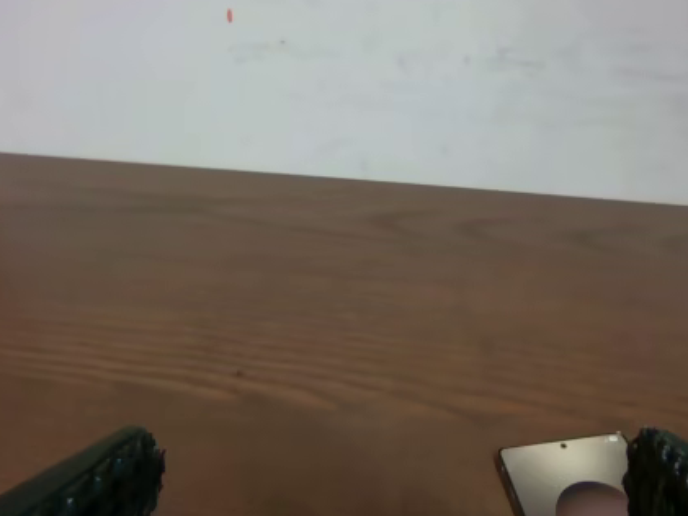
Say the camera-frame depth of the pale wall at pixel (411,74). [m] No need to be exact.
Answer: It's about 0.56 m away.
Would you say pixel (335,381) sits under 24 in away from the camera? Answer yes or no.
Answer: yes
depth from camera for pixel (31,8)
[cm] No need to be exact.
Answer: About 58 cm.
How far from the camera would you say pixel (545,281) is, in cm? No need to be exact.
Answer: Maybe 44 cm.
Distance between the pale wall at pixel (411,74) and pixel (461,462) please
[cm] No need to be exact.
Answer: They're about 41 cm apart.
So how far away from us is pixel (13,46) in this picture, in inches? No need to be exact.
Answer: About 24 in.
